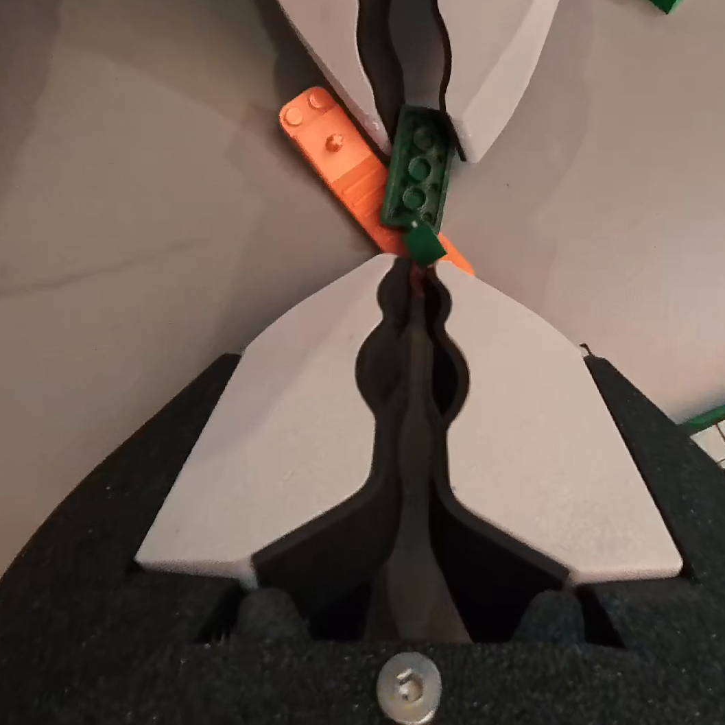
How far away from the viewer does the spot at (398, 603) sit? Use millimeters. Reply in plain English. It's 142 millimetres away.
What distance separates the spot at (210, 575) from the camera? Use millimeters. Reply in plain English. 67 millimetres, roughly.
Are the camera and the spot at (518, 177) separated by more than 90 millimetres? Yes.
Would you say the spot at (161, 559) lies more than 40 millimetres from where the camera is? Yes.
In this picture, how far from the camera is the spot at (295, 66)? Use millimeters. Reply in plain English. Estimated at 163 millimetres.
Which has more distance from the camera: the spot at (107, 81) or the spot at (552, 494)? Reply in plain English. The more distant is the spot at (107, 81).
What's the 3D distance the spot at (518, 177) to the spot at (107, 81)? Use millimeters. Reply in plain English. About 128 millimetres, straight-line.
